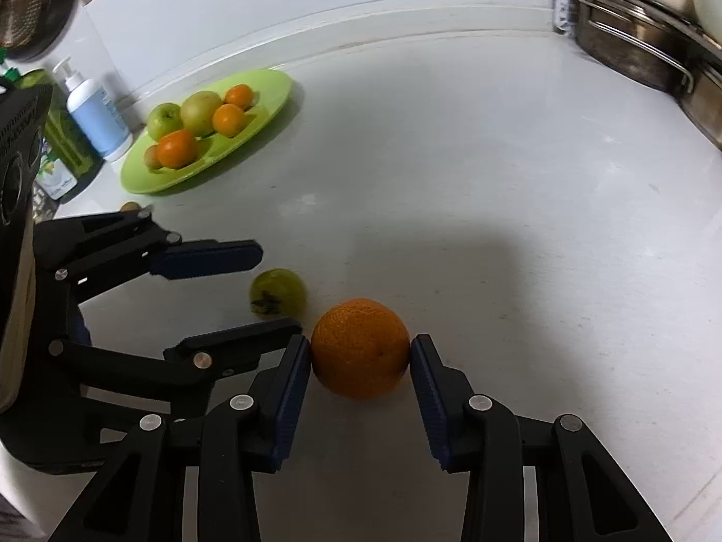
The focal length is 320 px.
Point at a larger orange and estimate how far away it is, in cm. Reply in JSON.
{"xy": [359, 348], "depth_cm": 10.9}
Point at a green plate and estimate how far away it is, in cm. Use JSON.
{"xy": [271, 86], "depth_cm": 31.4}
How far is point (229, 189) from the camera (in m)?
0.242
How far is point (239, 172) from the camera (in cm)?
25.3
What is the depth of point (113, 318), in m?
0.191
